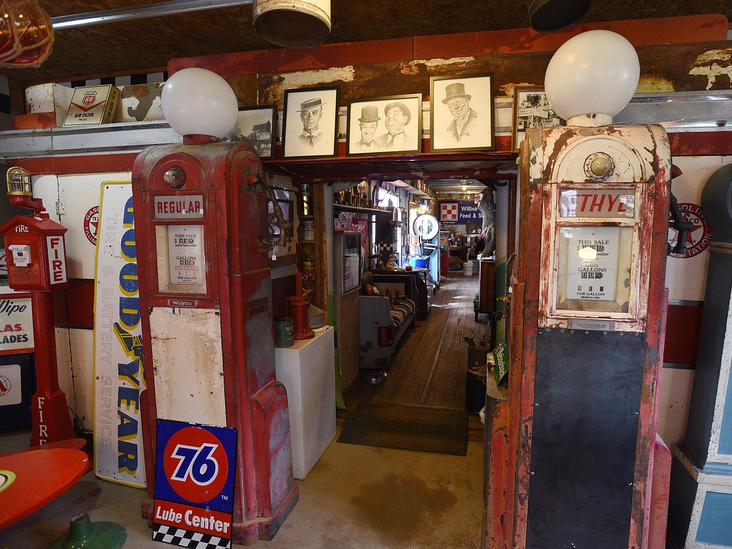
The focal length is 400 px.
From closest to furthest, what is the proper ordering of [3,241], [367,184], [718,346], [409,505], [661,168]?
[661,168]
[718,346]
[409,505]
[3,241]
[367,184]

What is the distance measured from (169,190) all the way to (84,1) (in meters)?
1.43

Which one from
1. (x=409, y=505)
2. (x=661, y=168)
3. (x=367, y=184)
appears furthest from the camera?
(x=367, y=184)

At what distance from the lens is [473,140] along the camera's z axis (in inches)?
98.1

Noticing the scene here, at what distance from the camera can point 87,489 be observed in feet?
9.54

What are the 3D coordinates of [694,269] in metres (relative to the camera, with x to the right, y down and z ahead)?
(1.96, -0.03, 2.38)

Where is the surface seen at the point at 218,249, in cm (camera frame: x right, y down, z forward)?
(-80, -13, 223)

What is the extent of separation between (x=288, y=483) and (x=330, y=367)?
1004 millimetres

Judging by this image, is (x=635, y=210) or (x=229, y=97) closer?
(x=635, y=210)

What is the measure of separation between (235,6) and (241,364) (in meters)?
2.16

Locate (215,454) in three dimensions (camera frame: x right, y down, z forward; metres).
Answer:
(-0.86, 1.03, 2.33)

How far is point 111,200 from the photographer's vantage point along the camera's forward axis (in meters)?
2.96

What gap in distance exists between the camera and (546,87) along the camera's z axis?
190 cm

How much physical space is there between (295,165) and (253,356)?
1407 millimetres

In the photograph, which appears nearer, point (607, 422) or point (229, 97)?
point (607, 422)

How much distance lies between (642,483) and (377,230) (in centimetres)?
638

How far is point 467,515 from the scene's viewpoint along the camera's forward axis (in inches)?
103

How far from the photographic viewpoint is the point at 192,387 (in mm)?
2361

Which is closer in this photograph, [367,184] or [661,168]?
[661,168]

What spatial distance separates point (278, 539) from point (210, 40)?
11.4 feet

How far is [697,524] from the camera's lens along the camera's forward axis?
2138mm

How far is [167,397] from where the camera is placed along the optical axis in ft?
7.91

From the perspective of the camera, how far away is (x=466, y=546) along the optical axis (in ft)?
7.68
